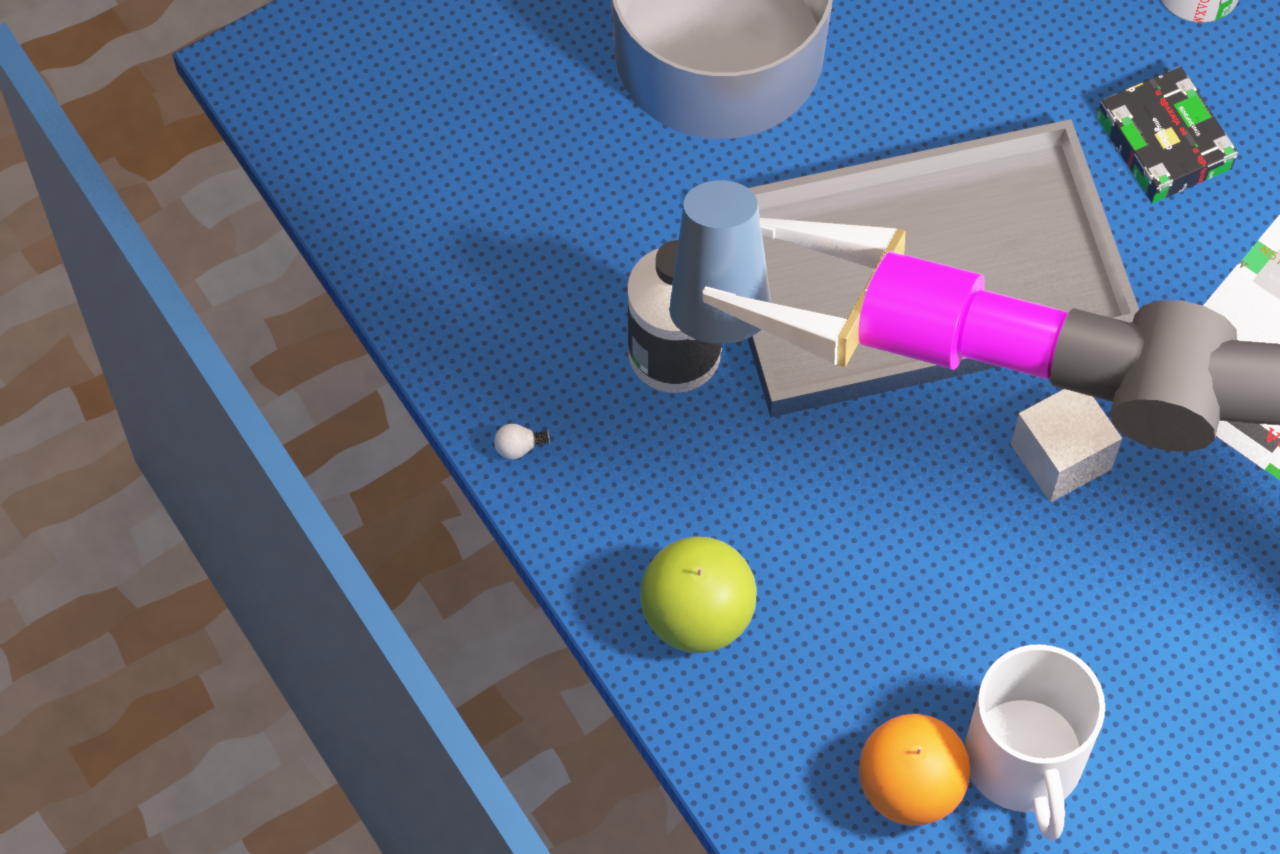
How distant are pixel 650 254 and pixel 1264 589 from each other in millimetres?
504

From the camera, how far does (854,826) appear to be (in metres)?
2.094

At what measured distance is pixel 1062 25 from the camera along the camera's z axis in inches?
93.55

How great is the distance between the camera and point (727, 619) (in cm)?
209.6

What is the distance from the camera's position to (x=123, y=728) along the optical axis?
2788 mm

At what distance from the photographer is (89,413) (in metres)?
2.927

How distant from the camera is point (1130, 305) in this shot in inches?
88.13

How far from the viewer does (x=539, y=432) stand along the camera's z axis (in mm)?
2204

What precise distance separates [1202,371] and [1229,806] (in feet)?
1.436

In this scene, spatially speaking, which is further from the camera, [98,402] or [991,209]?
[98,402]

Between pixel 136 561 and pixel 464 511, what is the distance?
31.4 cm

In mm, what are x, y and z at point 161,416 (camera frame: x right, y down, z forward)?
(-394, -9, 2482)

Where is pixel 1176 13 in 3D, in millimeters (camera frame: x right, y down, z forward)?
(423, -326, 2373)

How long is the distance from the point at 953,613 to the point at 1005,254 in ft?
0.972

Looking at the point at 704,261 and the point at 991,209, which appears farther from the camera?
the point at 991,209

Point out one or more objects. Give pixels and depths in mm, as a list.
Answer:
- bulb [518, 440]: 2194 mm
- cup [718, 260]: 1872 mm

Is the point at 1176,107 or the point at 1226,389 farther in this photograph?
the point at 1176,107

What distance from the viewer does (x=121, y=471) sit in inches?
114.18
